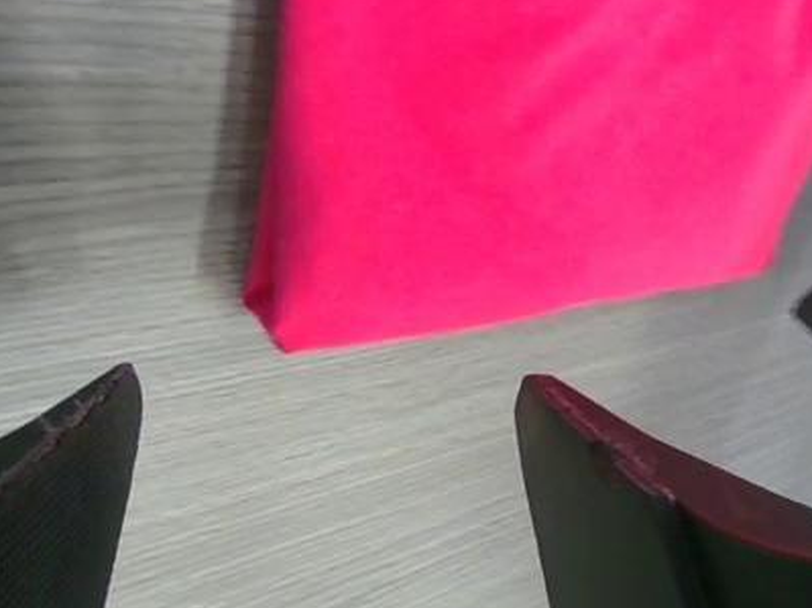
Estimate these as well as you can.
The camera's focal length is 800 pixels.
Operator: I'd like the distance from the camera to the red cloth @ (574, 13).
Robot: 7.4 inches
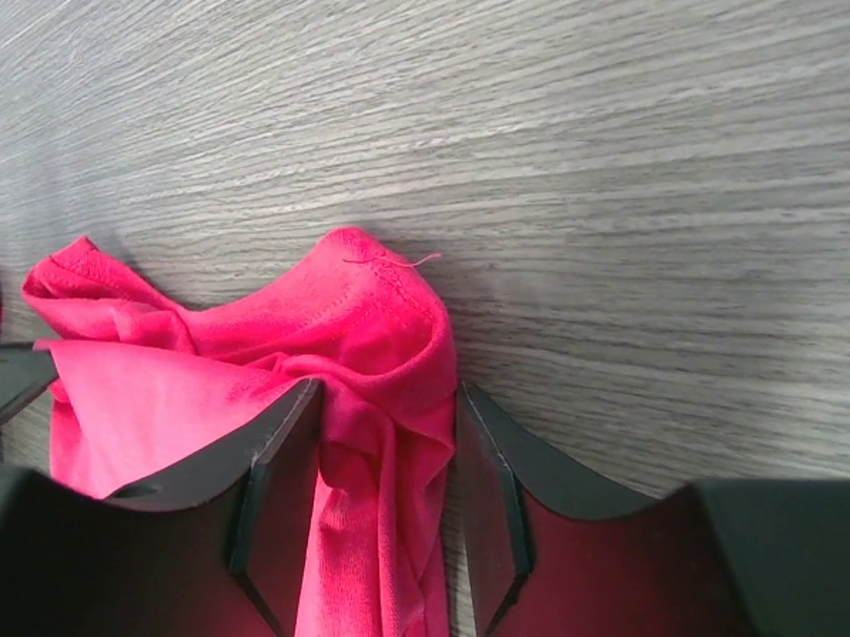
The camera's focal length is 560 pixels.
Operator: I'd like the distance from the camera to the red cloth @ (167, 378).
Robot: 7.5 inches
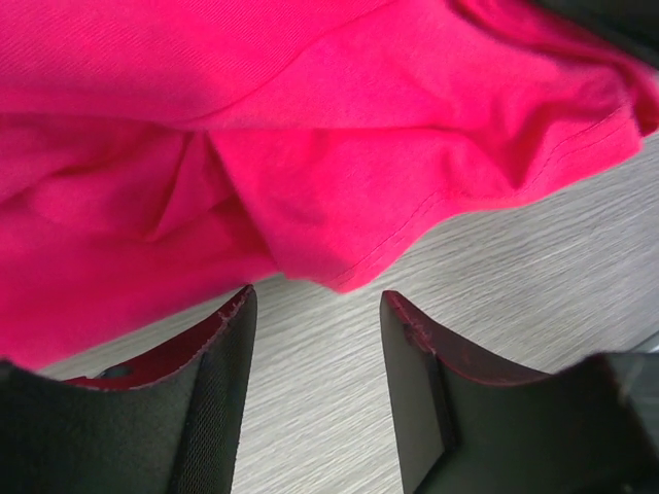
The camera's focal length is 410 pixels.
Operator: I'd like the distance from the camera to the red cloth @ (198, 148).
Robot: 4.7 inches
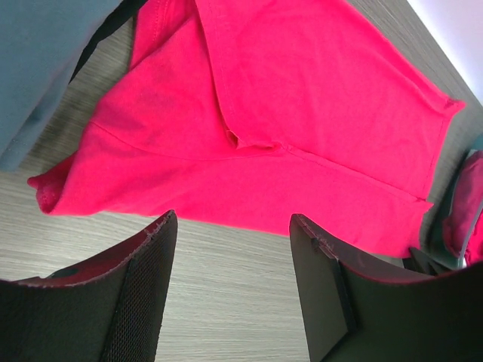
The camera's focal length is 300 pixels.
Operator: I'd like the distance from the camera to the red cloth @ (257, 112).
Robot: 13.2 inches
